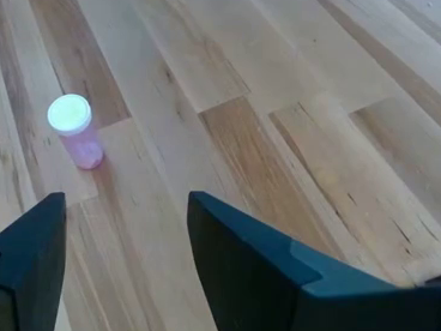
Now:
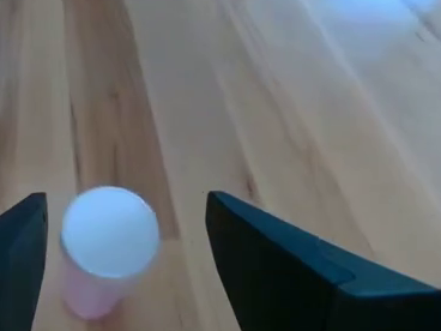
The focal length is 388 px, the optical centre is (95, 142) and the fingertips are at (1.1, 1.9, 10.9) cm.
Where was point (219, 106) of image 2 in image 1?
[144, 34]
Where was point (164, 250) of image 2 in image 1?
[124, 125]
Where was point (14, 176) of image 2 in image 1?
[34, 117]
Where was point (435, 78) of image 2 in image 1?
out of view
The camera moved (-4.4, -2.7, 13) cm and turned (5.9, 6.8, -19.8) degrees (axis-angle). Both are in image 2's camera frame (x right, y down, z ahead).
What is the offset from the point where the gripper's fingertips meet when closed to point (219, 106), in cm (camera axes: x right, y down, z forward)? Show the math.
In image 1: (144, 34)
Lens distortion: small
Without the rotation = (144, 34) rotated by (-5.9, -6.8, 19.8) degrees = (124, 91)
Parallax in x = 124 - 219 = -95 px
Pixels from centre = 124 - 95 = 29 px
Depth = (focal length * move right - pixels from centre * move ahead) / parallax = (388 * (-4.4) - 29 * 13) / (-95) = (-1707.2 - 377) / (-95) = -2084.2 / (-95) = 21.9 cm
Right of the camera = (x - centre x) * depth / focal length = (219 - 95) * 21.9 / 388 = 7.0 cm
Down from the camera = (y - centre y) * depth / focal length = (106 - 142) * 21.9 / 388 = -2.0 cm
From the fingertips = (right, down, depth) - fingertips = (7.0, -2.0, 21.9) - (1.1, 1.9, 10.9) = (5.9, -3.9, 11.0) cm
Would closing now pinch that exact spot? no
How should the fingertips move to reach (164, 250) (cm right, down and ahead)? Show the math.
In image 1: (124, 125)
Lens distortion: small
Without the rotation = (124, 125) rotated by (-5.9, -6.8, 19.8) degrees = (76, 167)
Parallax in x = 76 - 164 = -88 px
Pixels from centre = 76 - 95 = -19 px
Depth = (focal length * move right - pixels from centre * move ahead) / parallax = (388 * (-4.4) - (-19) * 13) / (-88) = (-1707.2 - (-247)) / (-88) = -1460.2 / (-88) = 16.6 cm
Right of the camera = (x - centre x) * depth / focal length = (164 - 95) * 16.6 / 388 = 3.0 cm
Down from the camera = (y - centre y) * depth / focal length = (250 - 142) * 16.6 / 388 = 4.6 cm
From the fingertips = (right, down, depth) - fingertips = (3.0, 4.6, 16.6) - (1.1, 1.9, 10.9) = (1.9, 2.7, 5.7) cm
Would closing now pinch that exact spot? no
